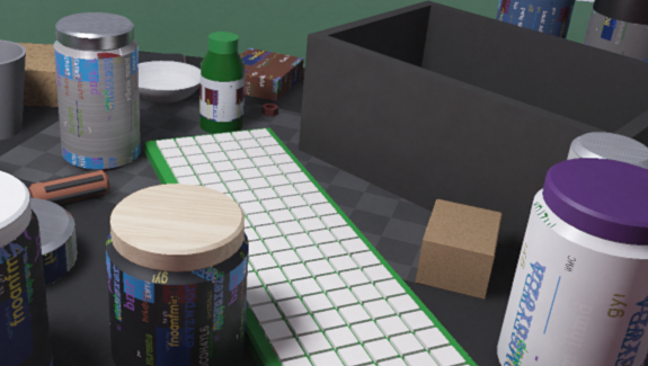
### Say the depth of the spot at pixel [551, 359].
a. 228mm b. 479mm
b

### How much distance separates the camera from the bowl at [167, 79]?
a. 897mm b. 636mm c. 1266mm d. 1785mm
a

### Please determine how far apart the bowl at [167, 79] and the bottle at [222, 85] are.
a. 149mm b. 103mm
a

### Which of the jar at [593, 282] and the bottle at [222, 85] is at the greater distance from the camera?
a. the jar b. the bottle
b

